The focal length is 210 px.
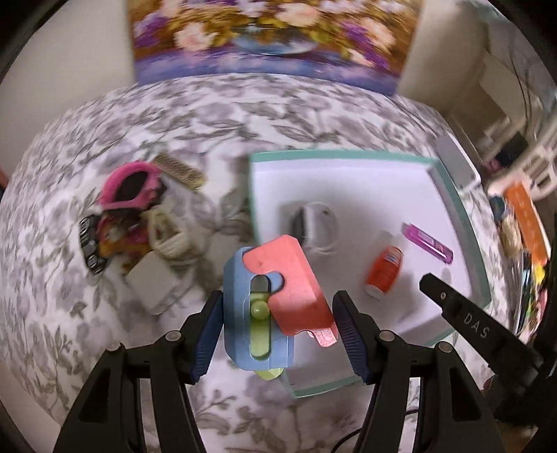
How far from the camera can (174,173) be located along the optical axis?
21.2cm

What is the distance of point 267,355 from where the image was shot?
0.328 ft

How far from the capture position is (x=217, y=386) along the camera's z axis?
152mm

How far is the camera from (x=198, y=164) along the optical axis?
0.767 ft

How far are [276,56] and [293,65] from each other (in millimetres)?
39

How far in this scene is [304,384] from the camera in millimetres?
157

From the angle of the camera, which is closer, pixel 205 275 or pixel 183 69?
pixel 205 275

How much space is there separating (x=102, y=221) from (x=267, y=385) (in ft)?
0.738

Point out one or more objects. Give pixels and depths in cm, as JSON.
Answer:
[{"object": "floral table", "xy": [174, 115], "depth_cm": 25.3}, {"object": "white tray", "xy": [348, 181], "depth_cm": 24.0}]

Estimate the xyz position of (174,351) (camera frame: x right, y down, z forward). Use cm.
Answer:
(-3.8, 4.1, 6.5)

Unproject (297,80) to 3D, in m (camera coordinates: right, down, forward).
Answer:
(0.038, -0.307, 0.330)

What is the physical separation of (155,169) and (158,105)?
24.0 cm

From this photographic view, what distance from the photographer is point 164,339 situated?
6.9cm

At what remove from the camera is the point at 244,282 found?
0.335 ft

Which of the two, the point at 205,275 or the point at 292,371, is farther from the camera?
the point at 205,275

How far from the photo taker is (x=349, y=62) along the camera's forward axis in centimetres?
30.1

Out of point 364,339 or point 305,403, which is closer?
point 364,339

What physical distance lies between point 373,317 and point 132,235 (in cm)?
24.8
